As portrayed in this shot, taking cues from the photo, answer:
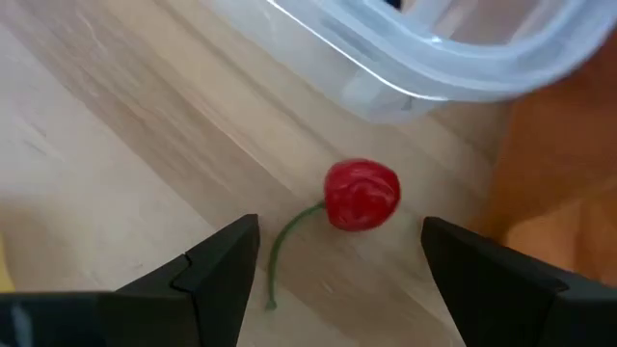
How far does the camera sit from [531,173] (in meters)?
0.089

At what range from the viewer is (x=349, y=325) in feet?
0.365

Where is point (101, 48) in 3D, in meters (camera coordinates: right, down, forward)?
(-0.087, -0.054, 0.132)

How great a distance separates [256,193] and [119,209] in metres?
0.052

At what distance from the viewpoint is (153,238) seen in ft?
0.376

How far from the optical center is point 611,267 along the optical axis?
99 millimetres

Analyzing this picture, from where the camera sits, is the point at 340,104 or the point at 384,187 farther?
the point at 340,104

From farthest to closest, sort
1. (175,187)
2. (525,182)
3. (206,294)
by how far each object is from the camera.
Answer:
(175,187) → (525,182) → (206,294)

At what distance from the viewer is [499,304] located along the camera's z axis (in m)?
0.071

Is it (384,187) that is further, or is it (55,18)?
(55,18)

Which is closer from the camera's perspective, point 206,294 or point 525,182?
point 206,294

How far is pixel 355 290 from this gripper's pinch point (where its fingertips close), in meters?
0.025

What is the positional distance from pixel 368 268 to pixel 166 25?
0.133 meters

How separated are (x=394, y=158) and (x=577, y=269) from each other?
7.0 cm

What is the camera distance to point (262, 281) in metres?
0.113

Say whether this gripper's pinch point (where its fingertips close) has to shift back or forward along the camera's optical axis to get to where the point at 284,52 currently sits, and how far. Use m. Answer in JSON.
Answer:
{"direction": "forward", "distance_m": 0.025}

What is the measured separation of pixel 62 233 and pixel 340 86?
0.396 feet

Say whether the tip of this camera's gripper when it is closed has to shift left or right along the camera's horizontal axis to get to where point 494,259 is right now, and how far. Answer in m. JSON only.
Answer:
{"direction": "right", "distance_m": 0.034}

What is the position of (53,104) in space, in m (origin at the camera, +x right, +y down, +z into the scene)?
(-0.102, -0.029, 0.125)

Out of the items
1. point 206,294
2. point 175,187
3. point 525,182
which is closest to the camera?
point 206,294

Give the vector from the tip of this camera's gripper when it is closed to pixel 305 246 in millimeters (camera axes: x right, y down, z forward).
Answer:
(-11, 8, 8)

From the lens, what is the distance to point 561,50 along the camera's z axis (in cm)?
6.1

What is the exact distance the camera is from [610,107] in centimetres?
7.0

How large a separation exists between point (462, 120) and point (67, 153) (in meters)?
0.159

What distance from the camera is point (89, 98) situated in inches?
4.96

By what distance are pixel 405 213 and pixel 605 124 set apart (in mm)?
64

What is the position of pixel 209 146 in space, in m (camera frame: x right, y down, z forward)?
(-0.038, -0.012, 0.124)
